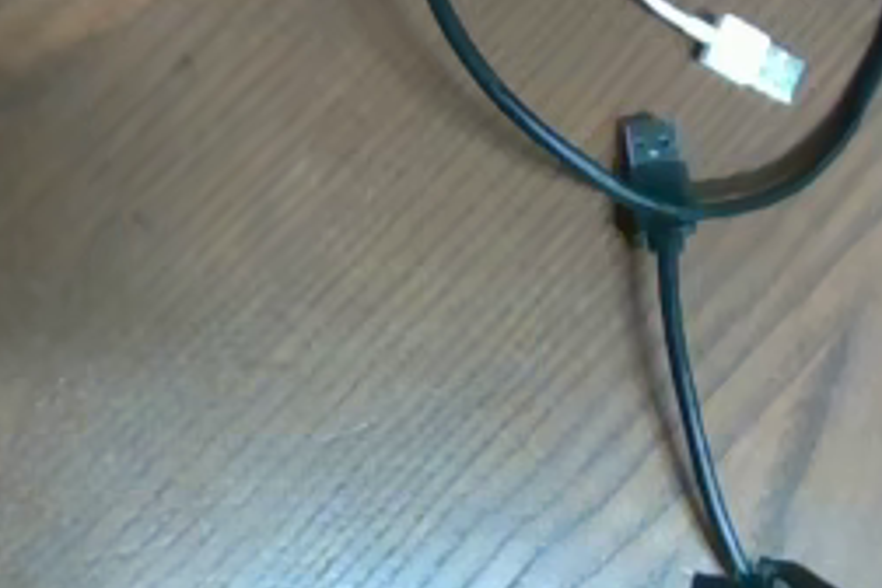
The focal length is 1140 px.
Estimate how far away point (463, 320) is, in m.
0.268
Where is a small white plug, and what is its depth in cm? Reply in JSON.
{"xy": [743, 54], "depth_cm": 29.7}
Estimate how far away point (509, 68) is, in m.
0.282
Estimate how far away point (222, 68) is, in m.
0.266
